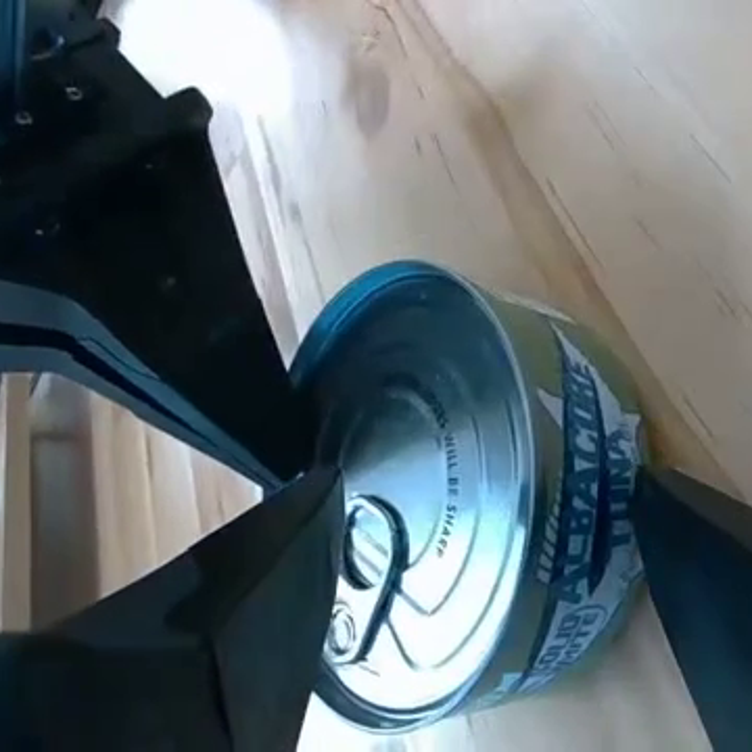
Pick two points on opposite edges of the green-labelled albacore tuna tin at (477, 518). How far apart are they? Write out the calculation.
Real span ≈ 7.0 cm
Edge pixels: (459, 276), (492, 703)
Apparent span = √((492 - 459)² + (703 - 276)²) = 428 px
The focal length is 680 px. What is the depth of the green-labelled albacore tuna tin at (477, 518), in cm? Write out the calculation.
Distance from the camera = focal length · real span / apparent span = 680 · 7.0 / 428 = 11.1 cm
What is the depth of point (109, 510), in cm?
34.0
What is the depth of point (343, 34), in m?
0.223
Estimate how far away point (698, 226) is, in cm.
11.9
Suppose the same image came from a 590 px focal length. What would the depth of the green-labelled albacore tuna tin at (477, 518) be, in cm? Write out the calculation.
Distance from the camera = focal length · real span / apparent span = 590 · 7.0 / 428 = 9.6 cm
